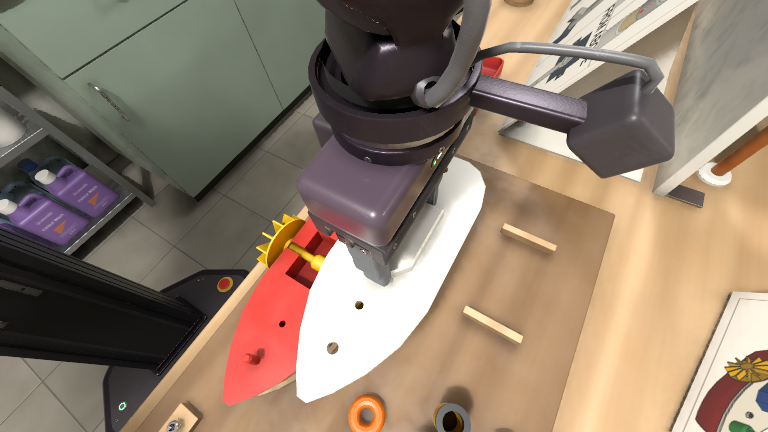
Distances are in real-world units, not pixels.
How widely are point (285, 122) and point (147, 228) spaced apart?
2.688 ft

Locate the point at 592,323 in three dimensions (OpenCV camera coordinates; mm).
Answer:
(220, 113, 328)

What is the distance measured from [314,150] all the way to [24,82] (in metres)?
1.093

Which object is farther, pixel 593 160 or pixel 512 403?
pixel 512 403

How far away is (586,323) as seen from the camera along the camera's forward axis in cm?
32.8

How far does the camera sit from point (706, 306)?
0.328m

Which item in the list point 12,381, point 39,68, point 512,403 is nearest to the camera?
point 512,403

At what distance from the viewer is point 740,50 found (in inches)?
13.80

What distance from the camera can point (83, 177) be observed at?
1190 mm

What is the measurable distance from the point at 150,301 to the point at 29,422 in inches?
34.22

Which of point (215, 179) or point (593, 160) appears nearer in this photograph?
point (593, 160)

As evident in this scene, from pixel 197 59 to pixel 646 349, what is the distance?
140.4 cm

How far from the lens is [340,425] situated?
286 mm

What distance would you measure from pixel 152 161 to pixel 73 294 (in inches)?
28.39

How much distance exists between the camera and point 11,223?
1.159 m

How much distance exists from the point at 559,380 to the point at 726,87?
0.368 metres

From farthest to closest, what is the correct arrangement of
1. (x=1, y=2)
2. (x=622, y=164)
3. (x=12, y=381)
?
(x=12, y=381) → (x=1, y=2) → (x=622, y=164)

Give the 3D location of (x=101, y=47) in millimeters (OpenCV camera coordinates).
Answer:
(-791, -472, 870)

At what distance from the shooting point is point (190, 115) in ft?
3.838

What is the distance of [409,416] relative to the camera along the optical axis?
0.285 metres

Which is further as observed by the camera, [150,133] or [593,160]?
[150,133]

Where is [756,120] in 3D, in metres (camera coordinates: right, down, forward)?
(0.342, -0.088, 0.285)

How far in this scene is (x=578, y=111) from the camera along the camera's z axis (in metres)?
0.107
